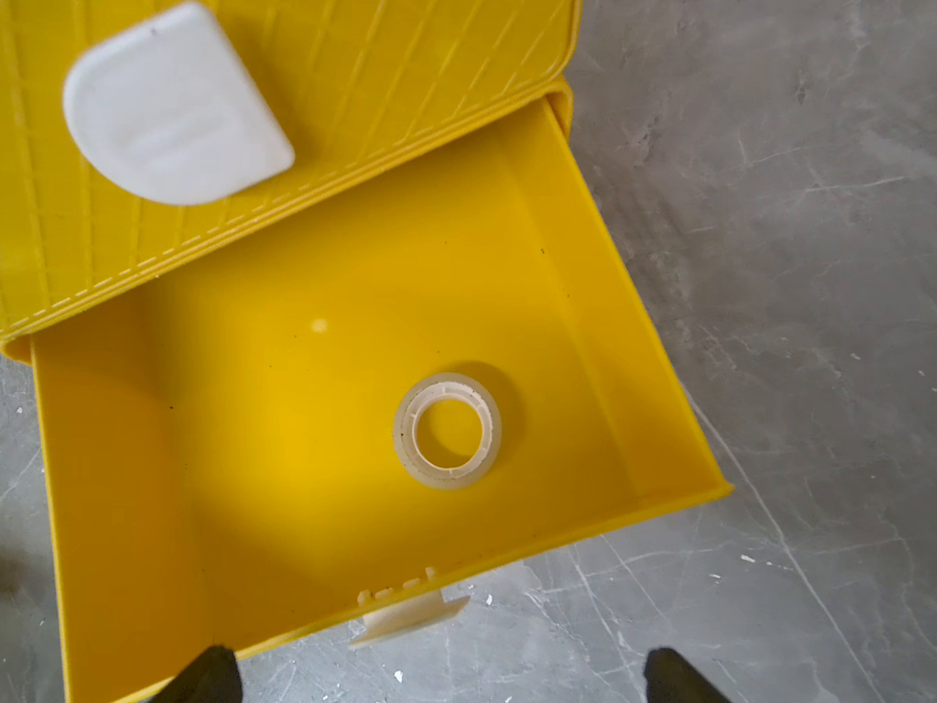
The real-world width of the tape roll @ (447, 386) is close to 4.1 centimetres.
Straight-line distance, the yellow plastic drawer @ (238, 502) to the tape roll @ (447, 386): 9.8 centimetres.
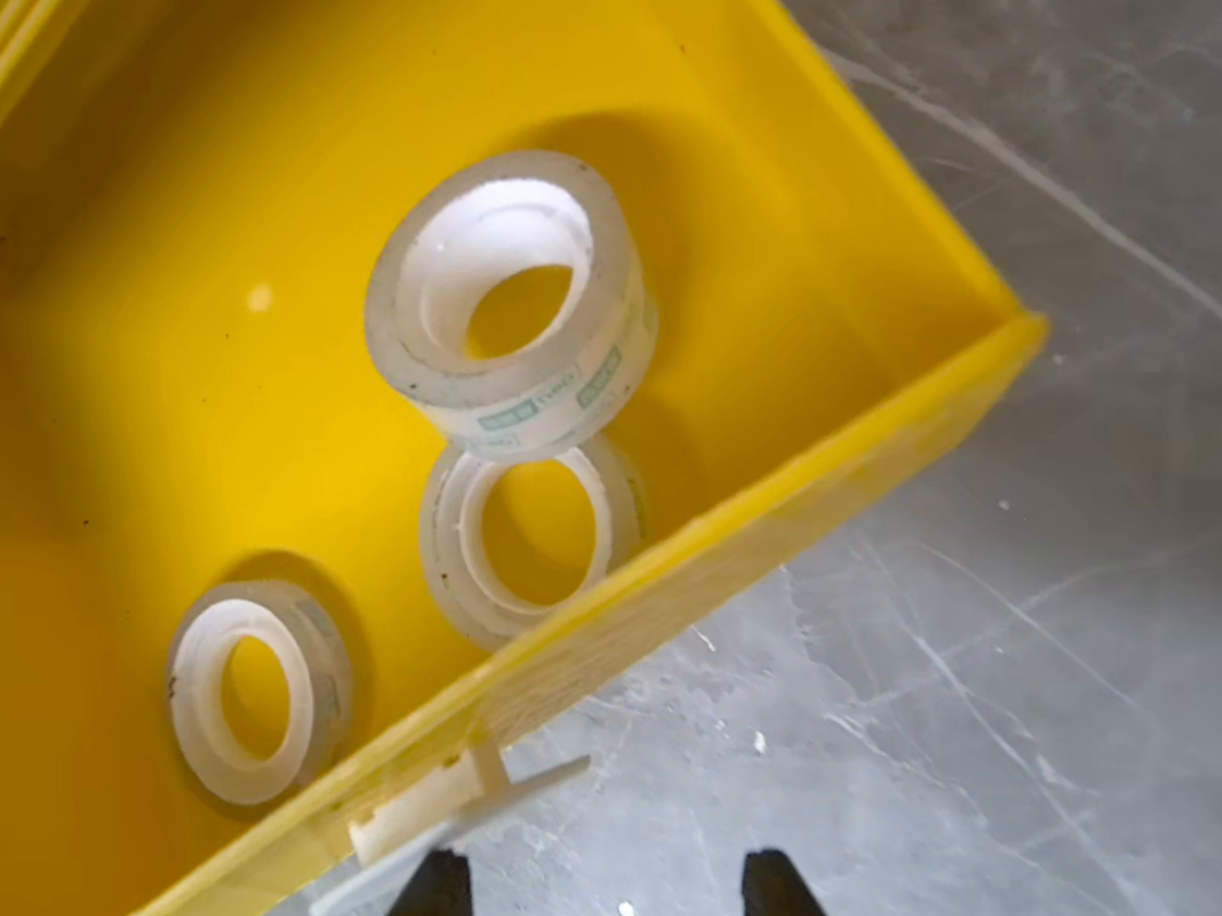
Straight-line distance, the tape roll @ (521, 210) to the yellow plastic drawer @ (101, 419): 12.7 centimetres.
